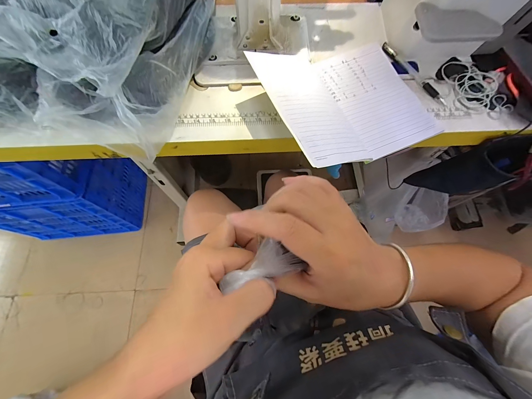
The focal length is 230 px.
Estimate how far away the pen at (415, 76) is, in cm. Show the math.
Edges: (382, 44), (446, 105)
Actual span across the line of sight ≈ 15.7 cm
Apparent span = √((446 - 382)² + (105 - 44)²) = 88 px
Distance from the camera = focal length × actual span / apparent span = 230 × 15.7 / 88 = 41.0 cm
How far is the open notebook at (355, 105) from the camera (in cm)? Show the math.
Edges: (244, 52), (442, 130)
Actual span across the line of sight ≈ 33.3 cm
Apparent span = √((442 - 244)² + (130 - 52)²) = 213 px
Distance from the camera = focal length × actual span / apparent span = 230 × 33.3 / 213 = 36.0 cm
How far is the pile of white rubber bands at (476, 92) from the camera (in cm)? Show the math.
Edges: (436, 75), (516, 102)
Actual span across the line of sight ≈ 14.7 cm
Apparent span = √((516 - 436)² + (102 - 75)²) = 84 px
Distance from the camera = focal length × actual span / apparent span = 230 × 14.7 / 84 = 40.2 cm
